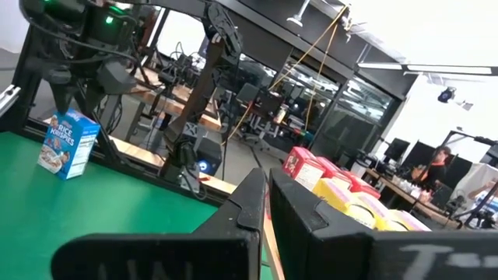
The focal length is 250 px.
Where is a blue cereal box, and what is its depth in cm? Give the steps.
Pixel: (73, 129)
Opposite edges: (56, 174), (79, 112)
Apparent size = √((79 - 56)² + (174 - 112)²) = 66 px
Real size ≈ 13.0 cm
Distance = focal length × real size / apparent size = 250 × 13.0 / 66 = 49.2 cm
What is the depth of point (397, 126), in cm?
461.1
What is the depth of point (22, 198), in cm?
41.0
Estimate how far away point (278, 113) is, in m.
4.629
